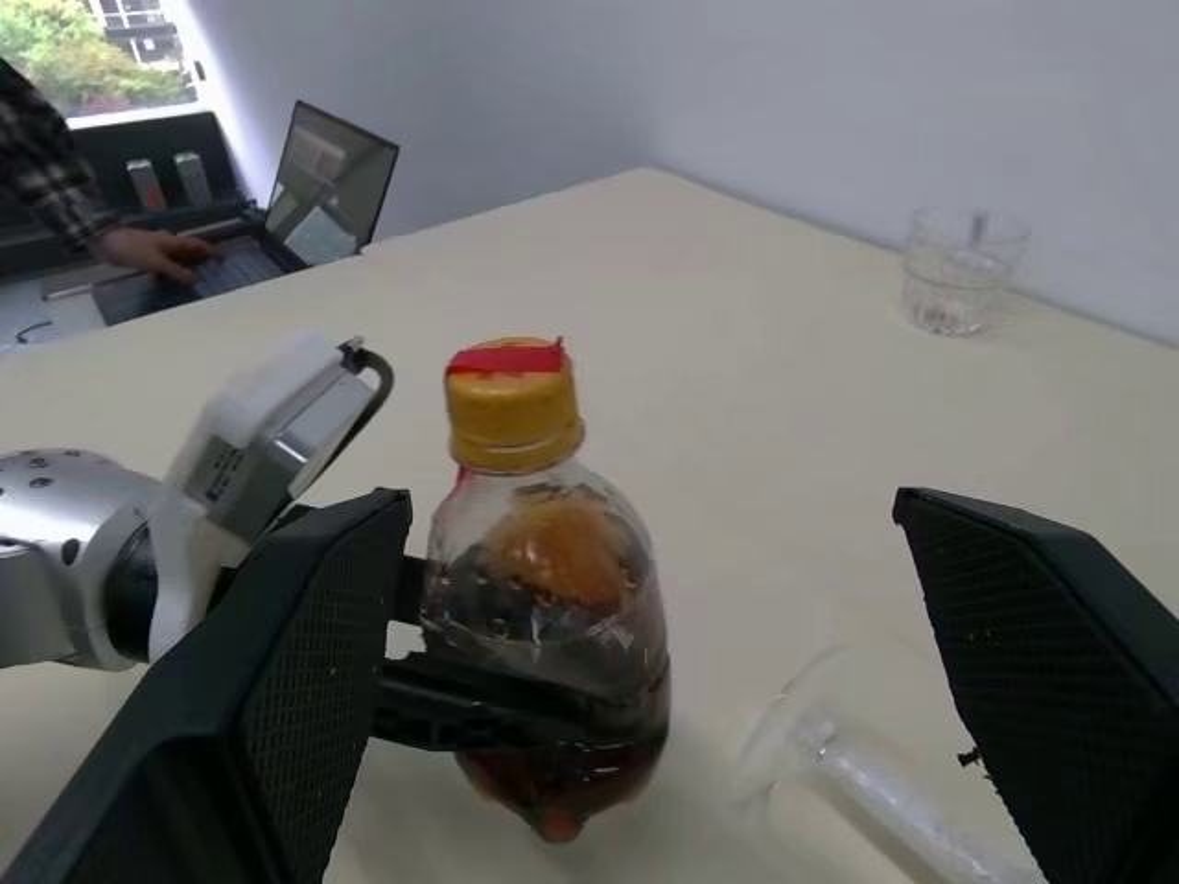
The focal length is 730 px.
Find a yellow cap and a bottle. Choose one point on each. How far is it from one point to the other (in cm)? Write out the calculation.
Yellow cap: at (509, 385), depth: about 14.9 cm
Bottle: at (542, 584), depth: about 16.9 cm
Difference in the image plane: about 4.5 cm
Depth difference = 16.9 - 14.9 = 2.0 cm
Straight-line distance = sqrt(difference in the image plane^2 + depth difference^2) = sqrt(4.5^2 + 2.0^2) = 4.9 cm
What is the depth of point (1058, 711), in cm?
7.0
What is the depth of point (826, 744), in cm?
29.7
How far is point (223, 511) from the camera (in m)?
0.177
